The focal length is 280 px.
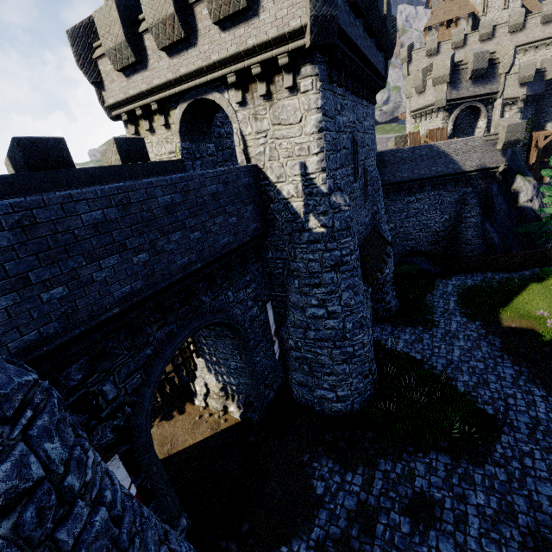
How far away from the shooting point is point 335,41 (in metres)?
8.09

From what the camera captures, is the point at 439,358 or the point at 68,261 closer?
the point at 68,261

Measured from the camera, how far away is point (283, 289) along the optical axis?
12.6 meters

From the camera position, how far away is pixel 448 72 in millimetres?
23562

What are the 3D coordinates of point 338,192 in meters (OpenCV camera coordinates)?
(2.32, -3.09, 10.23)

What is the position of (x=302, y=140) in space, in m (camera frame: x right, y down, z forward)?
(0.91, -4.71, 9.58)

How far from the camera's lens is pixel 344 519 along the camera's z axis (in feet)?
29.3

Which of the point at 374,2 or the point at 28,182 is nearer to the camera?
the point at 28,182

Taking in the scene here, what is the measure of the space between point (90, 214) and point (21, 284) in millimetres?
1739

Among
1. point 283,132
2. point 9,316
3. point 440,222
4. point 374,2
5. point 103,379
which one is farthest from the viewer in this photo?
point 440,222

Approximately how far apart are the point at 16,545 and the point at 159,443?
12.2 metres

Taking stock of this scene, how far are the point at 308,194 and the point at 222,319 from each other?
554 cm

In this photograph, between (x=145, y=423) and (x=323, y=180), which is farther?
(x=323, y=180)

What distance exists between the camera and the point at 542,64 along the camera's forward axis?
33.0 m

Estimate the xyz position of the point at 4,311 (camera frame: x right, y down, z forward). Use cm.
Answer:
(-442, 58, 450)

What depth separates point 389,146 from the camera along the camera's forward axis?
2700cm

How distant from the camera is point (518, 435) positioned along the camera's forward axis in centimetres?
1045

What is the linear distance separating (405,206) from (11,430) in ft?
88.8

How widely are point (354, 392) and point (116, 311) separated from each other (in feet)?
34.4

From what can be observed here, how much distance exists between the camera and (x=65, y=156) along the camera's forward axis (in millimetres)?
8750

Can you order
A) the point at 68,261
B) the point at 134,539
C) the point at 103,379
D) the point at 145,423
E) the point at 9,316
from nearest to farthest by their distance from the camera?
the point at 134,539, the point at 9,316, the point at 68,261, the point at 103,379, the point at 145,423

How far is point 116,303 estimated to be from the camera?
613 centimetres

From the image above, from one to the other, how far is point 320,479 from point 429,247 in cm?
2282
